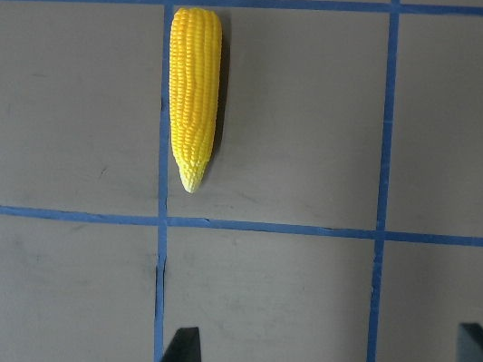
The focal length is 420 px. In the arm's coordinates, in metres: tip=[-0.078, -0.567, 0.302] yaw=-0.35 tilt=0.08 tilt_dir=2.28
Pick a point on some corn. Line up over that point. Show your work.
Corn: at (196, 28)
Going straight down, the gripper lands at: (323, 219)
Gap right in the picture ~ -0.122 m
Gap up in the picture ~ 0.193 m
Picture right, in the arm's axes = (cos(yaw), sin(yaw)) = (cos(-0.35), sin(-0.35)) = (0.939, -0.343)
Picture up, in the arm's axes = (-sin(yaw), cos(yaw)) = (0.343, 0.939)
Move = gap right * picture right + gap up * picture up = -0.122 * (0.939, -0.343) + 0.193 * (0.343, 0.939) = (-0.048, 0.223) m
Goal = tip + move = (-0.078, -0.567) + (-0.048, 0.223) = (-0.126, -0.344) m
Distance to move = sqrt((-0.048)**2 + 0.223**2) = 0.228 m
Lined up before moving (within 0.02 m)? 0.228 >= 0.02, so no
